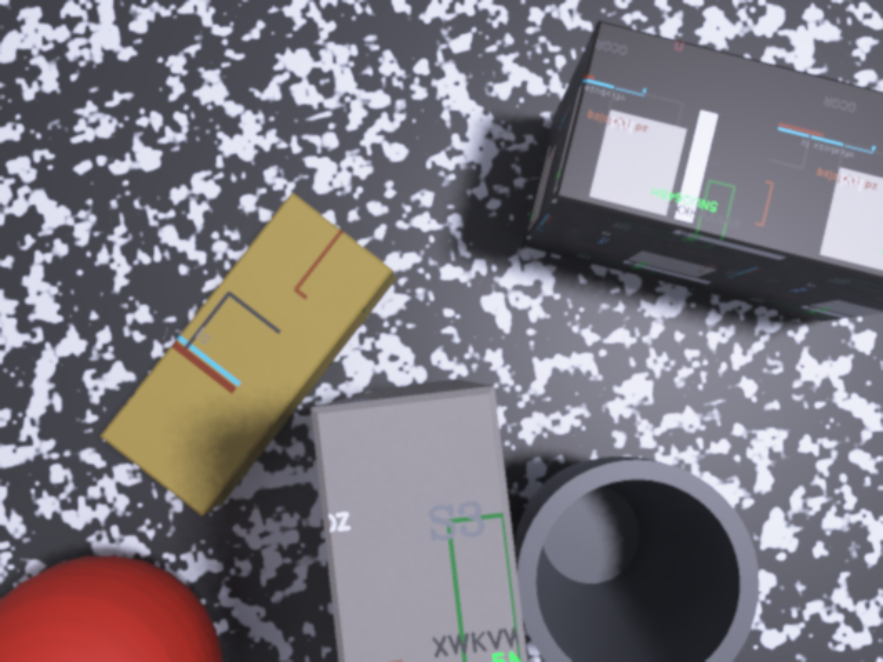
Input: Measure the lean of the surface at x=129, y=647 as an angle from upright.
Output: 41 deg
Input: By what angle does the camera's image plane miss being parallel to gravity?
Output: 87 deg
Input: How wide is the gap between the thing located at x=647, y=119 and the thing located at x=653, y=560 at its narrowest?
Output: 5.2 cm
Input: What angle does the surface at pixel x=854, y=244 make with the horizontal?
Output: 0 deg
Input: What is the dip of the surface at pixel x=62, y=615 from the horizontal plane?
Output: 50 deg
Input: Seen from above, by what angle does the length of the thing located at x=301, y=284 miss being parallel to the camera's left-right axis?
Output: 52 deg
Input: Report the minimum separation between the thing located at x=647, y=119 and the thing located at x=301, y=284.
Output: 4.0 cm
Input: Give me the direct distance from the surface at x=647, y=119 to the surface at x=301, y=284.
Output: 10.4 cm
